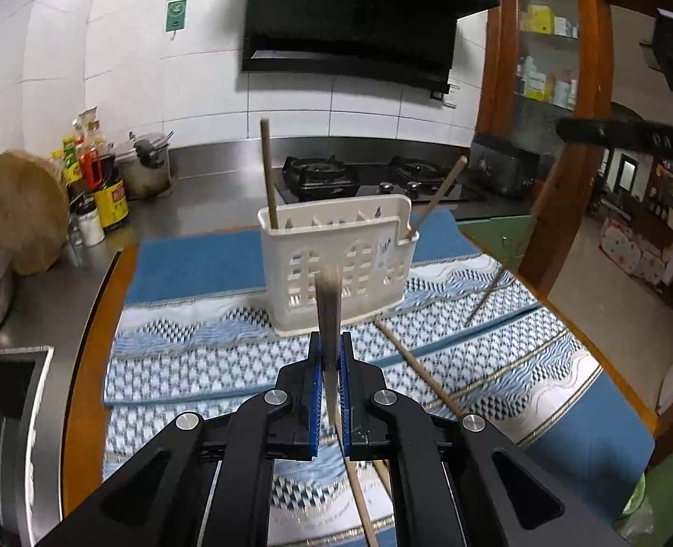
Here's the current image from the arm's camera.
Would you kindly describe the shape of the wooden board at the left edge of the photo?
The wooden board is round.

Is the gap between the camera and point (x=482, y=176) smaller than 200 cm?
yes

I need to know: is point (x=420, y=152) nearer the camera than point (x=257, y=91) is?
no

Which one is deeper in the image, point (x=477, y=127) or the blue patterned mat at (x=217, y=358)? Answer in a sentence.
As for the blue patterned mat at (x=217, y=358) and point (x=477, y=127), the farther away is point (x=477, y=127).

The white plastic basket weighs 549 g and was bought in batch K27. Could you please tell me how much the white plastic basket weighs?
The white plastic basket weighs 549 g.

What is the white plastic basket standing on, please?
A blue and white patterned cloth

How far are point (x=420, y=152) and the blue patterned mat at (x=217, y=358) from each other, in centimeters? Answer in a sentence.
The segment joining point (x=420, y=152) and the blue patterned mat at (x=217, y=358) has a length of 128.0 cm.

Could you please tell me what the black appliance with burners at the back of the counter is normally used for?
Cooking food

